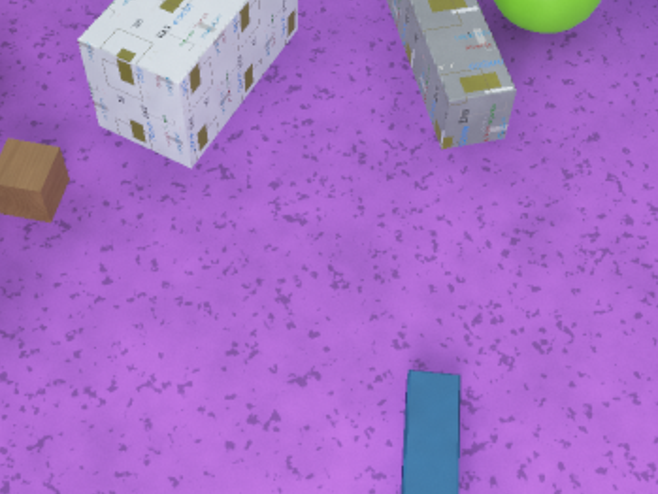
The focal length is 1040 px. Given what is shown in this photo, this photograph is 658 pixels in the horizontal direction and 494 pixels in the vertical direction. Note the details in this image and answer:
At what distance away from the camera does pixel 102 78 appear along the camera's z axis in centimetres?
54.9

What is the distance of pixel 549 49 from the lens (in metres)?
0.63

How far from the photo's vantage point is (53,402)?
0.51m

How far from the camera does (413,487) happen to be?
0.47 m

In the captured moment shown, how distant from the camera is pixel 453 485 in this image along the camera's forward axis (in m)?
0.47

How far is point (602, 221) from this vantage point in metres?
0.57

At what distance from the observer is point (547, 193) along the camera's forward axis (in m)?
0.57

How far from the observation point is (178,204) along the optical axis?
567 millimetres
